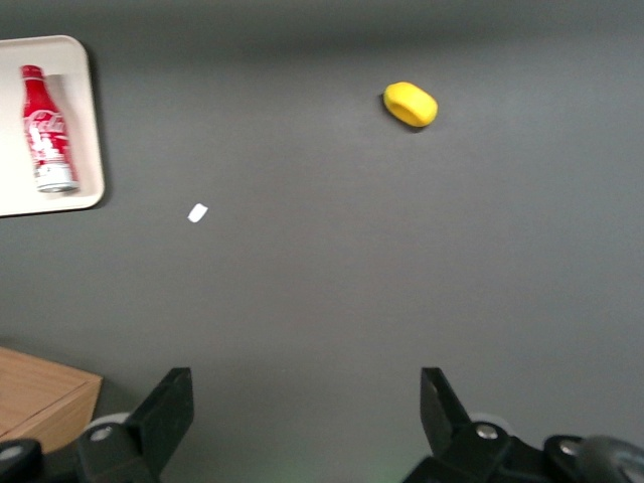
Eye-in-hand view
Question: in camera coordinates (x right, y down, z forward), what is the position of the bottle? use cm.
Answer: (-41.7, -16.6, 57.0)

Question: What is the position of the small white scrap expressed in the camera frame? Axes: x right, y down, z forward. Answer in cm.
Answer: (-20.4, -5.0, 62.3)

